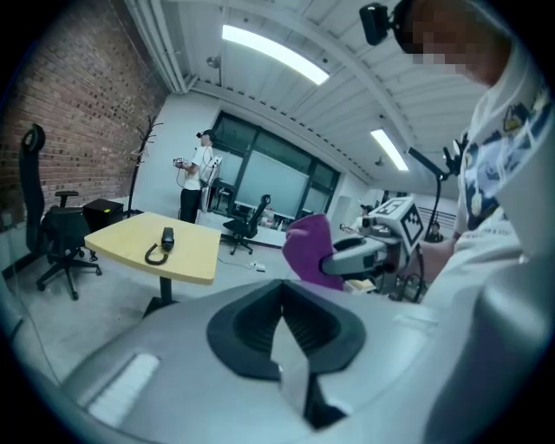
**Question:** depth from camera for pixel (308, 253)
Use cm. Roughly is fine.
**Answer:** Approximately 17 cm.

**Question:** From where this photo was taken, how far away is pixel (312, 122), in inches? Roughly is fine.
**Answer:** Approximately 92 in.

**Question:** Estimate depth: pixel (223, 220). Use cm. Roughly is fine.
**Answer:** Approximately 264 cm.

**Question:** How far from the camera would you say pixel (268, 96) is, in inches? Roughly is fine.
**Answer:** Approximately 76 in.

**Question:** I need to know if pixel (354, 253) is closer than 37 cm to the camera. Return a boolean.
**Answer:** True

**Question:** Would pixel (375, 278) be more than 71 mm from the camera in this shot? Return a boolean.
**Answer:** True

